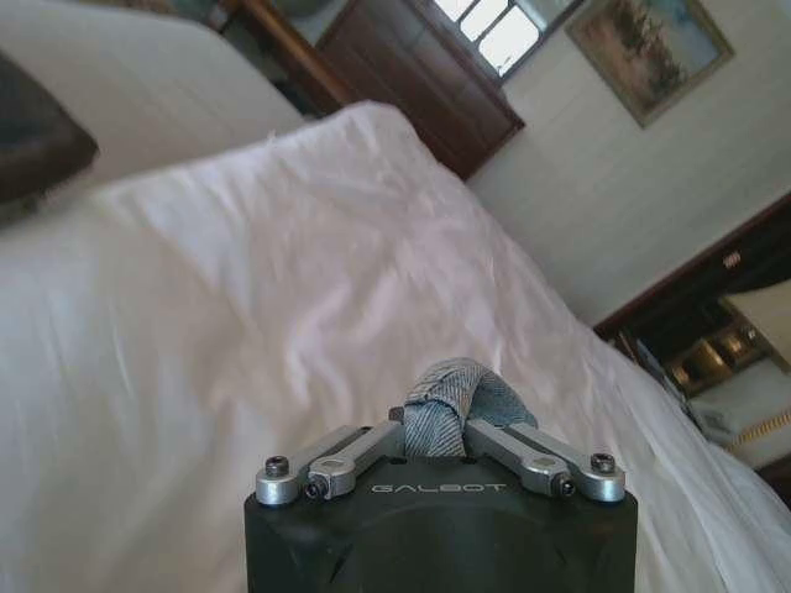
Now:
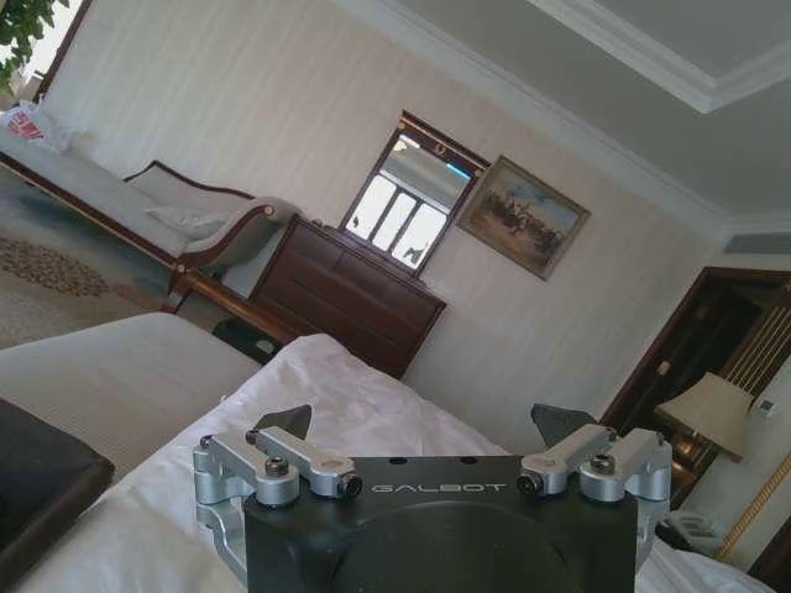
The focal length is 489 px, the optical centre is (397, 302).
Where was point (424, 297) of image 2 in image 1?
[502, 109]
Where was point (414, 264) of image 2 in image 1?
[500, 70]
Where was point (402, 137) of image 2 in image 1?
out of view
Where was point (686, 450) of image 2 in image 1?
[735, 346]
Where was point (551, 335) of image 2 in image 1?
[625, 192]
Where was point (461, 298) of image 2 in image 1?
[542, 122]
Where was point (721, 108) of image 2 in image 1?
out of view
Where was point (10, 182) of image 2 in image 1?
out of view
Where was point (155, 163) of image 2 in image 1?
out of view
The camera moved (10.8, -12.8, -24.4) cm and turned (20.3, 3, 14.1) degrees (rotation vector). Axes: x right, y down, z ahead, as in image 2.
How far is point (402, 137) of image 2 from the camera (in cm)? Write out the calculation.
In image 1: out of view, so can't triangulate
Depth by eye ≈ 344.2 cm
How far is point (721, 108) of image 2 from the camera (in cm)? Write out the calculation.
In image 1: out of view, so can't triangulate
Depth by eye ≈ 242.4 cm
